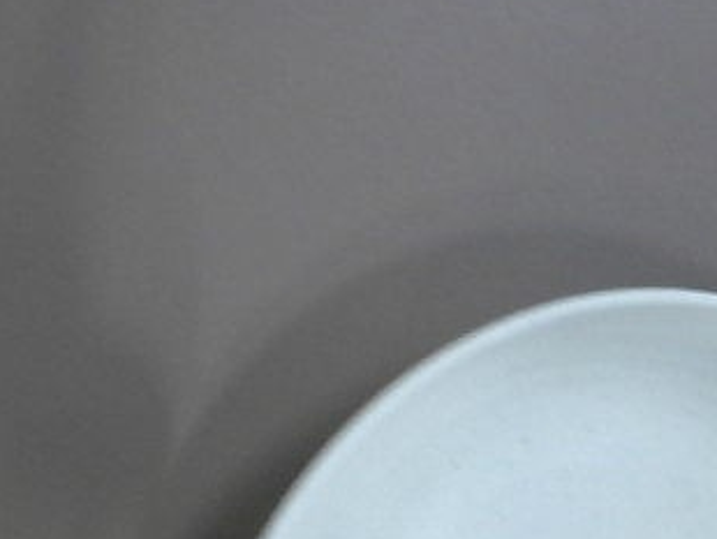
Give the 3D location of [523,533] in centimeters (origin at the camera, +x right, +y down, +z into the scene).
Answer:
(3.5, 5.6, 23.4)

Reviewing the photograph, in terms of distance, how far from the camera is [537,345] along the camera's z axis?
225 millimetres

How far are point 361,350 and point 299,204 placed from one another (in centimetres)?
3.4

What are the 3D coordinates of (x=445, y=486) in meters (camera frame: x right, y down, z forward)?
(0.018, 0.045, 0.228)

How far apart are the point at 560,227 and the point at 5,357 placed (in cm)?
12.4

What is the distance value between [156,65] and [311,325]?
63 millimetres

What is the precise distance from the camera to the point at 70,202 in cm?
21.3

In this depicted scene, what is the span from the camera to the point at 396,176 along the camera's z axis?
23.6cm

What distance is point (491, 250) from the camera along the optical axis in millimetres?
241

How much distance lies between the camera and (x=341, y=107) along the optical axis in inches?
9.17

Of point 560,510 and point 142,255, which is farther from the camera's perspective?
point 560,510

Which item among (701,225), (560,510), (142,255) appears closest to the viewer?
(142,255)

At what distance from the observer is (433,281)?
237 mm

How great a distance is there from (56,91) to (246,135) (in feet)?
0.132

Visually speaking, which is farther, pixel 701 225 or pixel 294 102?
pixel 701 225

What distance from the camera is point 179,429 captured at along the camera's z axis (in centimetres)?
21.6

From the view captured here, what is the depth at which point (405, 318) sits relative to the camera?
0.234 metres

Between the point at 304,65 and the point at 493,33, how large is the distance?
0.150 ft

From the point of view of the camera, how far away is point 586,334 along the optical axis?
0.750 feet

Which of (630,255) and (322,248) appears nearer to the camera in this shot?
(322,248)

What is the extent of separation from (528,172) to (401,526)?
8.3 cm

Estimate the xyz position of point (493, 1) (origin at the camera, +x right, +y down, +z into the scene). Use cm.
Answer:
(3.1, -6.1, 24.7)

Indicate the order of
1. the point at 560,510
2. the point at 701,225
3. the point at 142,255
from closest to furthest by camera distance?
the point at 142,255, the point at 560,510, the point at 701,225
